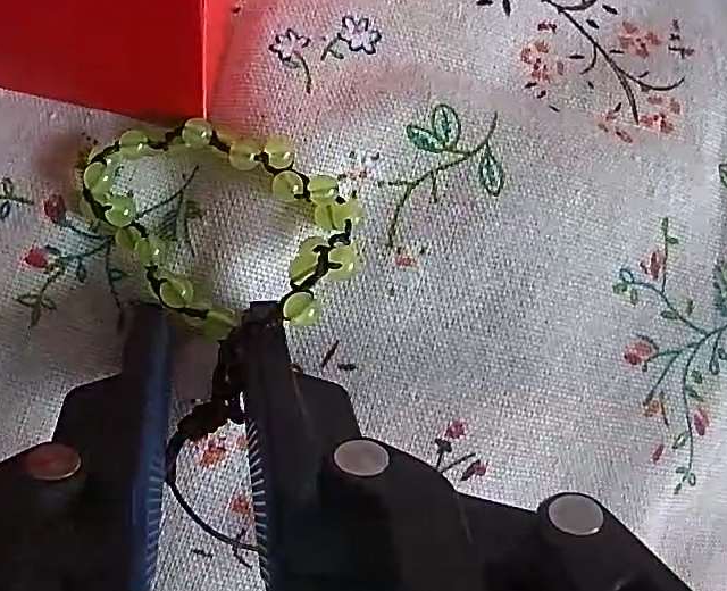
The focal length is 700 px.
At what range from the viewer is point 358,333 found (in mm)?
129

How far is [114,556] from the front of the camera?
7.1 centimetres

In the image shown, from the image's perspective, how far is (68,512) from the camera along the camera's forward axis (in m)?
0.074

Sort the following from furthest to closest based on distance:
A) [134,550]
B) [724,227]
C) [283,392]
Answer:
[724,227] → [283,392] → [134,550]

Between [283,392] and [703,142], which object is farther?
[703,142]

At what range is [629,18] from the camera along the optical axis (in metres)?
0.155

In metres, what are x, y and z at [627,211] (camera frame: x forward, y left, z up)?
(0.142, -0.057, 0.015)

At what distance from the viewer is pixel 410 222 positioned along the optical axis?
0.441ft

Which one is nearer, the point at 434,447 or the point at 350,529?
the point at 350,529

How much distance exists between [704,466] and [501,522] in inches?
3.36

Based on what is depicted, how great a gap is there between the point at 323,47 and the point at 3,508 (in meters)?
0.109

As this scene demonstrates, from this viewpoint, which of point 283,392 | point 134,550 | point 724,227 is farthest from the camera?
point 724,227

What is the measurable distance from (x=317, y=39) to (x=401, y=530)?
104mm

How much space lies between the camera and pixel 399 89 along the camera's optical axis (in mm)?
140

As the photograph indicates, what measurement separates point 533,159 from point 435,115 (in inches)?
0.89

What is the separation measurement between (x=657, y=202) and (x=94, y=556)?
0.128 m

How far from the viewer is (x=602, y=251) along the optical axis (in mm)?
141

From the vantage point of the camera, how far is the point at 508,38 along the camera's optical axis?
148mm

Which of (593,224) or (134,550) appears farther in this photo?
(593,224)

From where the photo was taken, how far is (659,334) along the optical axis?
0.142 meters

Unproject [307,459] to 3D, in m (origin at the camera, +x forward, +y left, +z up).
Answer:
(0.088, 0.007, -0.021)

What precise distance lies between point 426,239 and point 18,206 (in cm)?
8.0

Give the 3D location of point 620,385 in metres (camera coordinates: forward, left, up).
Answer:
(0.139, -0.054, -0.020)
